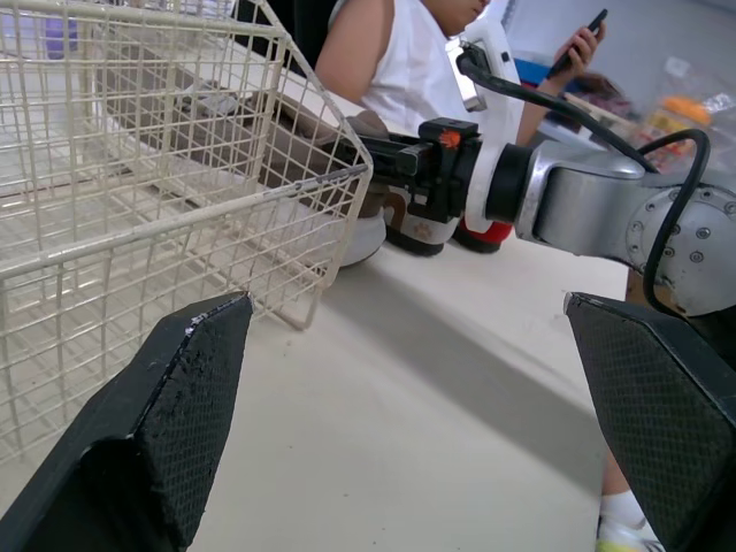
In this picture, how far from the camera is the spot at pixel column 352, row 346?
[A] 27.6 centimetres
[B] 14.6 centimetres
[A]
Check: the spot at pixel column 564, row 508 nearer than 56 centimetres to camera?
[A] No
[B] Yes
[B]
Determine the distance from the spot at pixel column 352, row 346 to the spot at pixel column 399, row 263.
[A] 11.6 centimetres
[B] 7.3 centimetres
[A]
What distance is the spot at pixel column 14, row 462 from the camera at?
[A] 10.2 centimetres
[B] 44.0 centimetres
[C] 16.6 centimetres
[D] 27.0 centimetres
[C]
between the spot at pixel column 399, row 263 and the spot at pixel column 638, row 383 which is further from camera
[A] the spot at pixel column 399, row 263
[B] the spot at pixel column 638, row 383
[A]
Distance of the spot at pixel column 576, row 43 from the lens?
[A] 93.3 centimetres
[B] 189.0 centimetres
[A]
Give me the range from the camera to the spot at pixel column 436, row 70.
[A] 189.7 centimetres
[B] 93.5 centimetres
[B]
